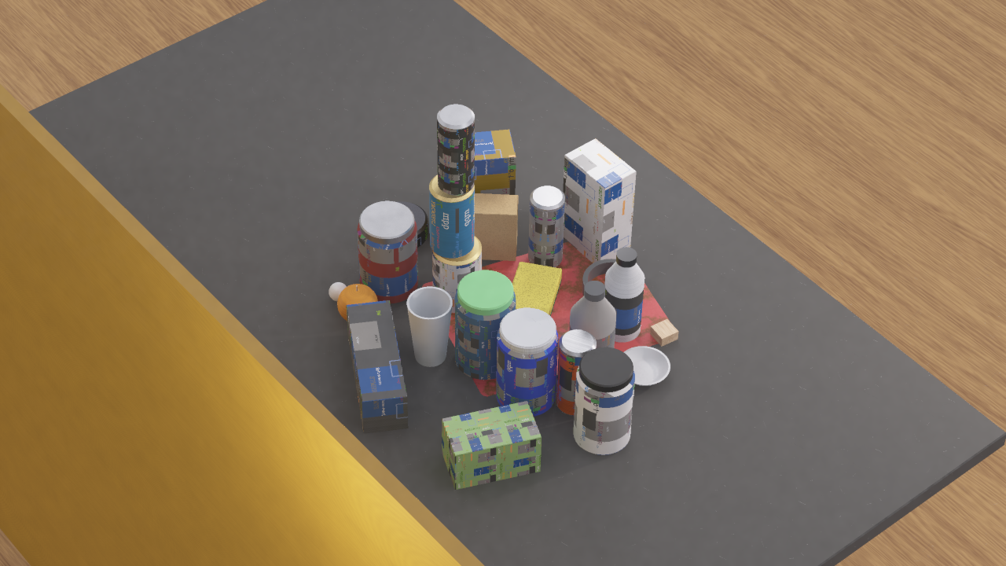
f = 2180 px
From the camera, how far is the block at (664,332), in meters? 3.24 metres
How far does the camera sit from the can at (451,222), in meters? 3.16 metres
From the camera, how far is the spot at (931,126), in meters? 4.91 metres
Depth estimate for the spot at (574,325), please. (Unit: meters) 3.11 metres
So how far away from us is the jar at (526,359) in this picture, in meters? 3.05 metres
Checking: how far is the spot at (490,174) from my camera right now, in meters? 3.32 metres
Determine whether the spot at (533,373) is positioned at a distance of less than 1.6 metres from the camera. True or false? false
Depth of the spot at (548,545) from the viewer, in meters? 2.98 metres
